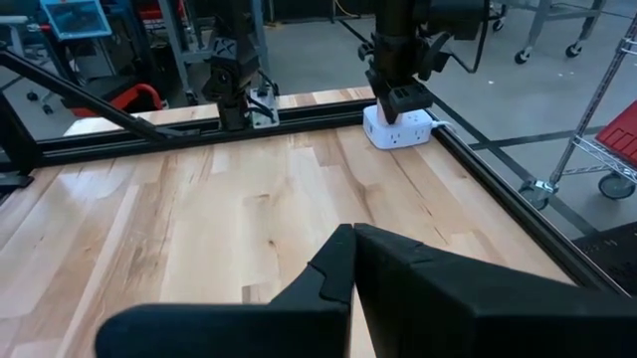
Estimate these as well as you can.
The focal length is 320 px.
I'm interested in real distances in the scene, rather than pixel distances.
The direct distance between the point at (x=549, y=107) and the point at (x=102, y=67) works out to 3.167 meters.
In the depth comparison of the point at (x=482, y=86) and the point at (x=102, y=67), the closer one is the point at (x=102, y=67).
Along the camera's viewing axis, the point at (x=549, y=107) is 2.266 meters out.
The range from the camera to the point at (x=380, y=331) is 0.075 meters.
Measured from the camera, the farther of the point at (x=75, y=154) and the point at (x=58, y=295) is the point at (x=75, y=154).
